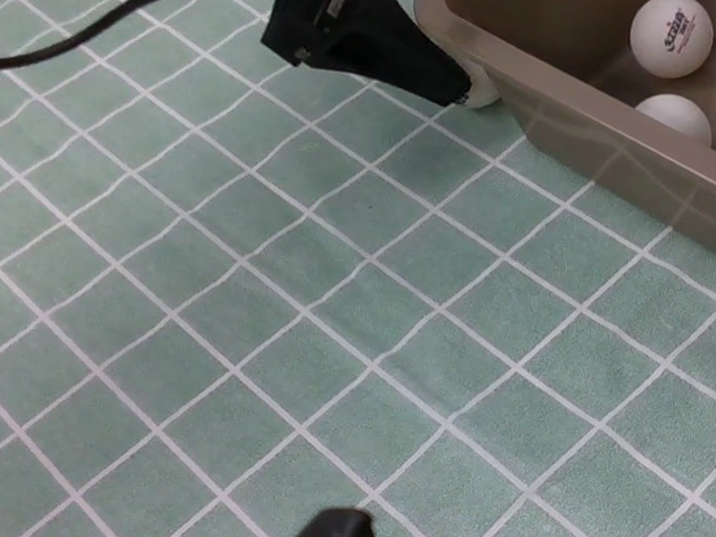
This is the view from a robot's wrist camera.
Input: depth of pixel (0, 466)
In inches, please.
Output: Its depth is about 20.6 in.
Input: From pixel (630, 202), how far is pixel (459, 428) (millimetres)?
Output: Somewhere around 137 mm.
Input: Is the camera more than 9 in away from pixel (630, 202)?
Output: Yep
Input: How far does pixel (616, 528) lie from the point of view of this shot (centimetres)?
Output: I'd say 42.4 cm.
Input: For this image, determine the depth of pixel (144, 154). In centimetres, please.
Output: Close to 63.8 cm.
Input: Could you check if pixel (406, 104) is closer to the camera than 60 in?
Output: Yep
